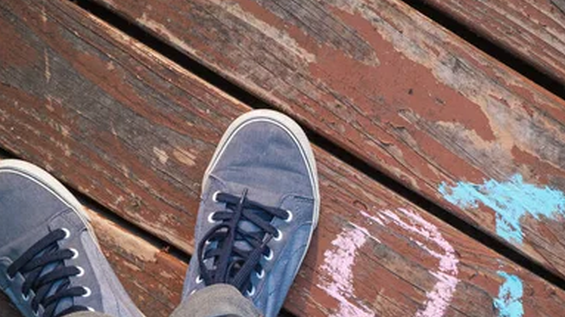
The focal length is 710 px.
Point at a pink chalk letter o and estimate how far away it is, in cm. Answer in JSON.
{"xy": [365, 316], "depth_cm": 58.1}
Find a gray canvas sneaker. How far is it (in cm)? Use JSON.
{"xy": [257, 211], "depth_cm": 59.7}
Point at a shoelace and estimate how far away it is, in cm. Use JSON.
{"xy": [47, 280], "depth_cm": 57.4}
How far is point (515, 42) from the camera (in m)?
0.58
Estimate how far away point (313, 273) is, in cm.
58.4
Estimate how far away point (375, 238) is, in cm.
58.0
